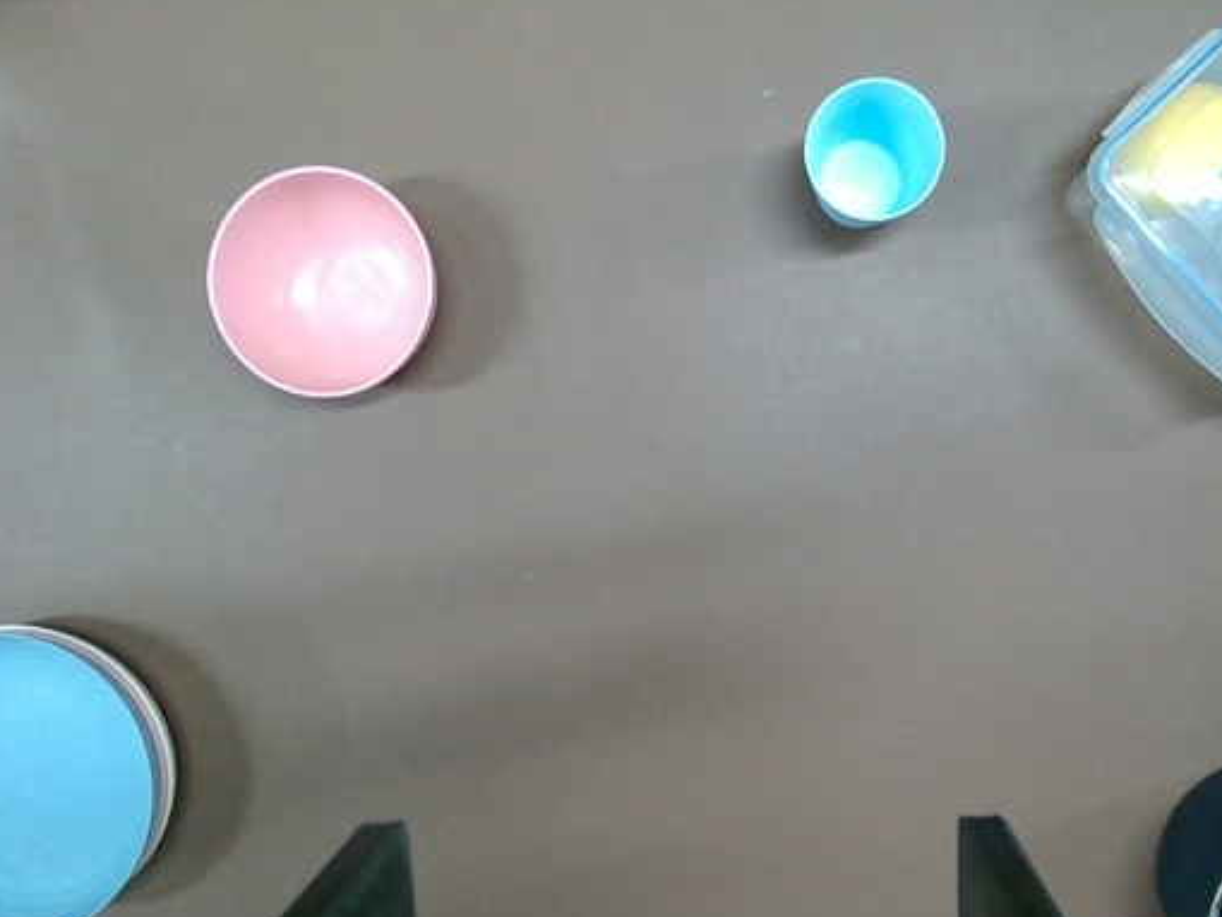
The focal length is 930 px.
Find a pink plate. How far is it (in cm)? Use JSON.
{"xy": [320, 274], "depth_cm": 58.7}
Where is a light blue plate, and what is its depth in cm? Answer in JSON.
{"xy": [63, 752], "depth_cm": 61.3}
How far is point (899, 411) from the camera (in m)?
0.602
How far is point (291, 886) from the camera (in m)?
0.640
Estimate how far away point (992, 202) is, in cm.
58.9
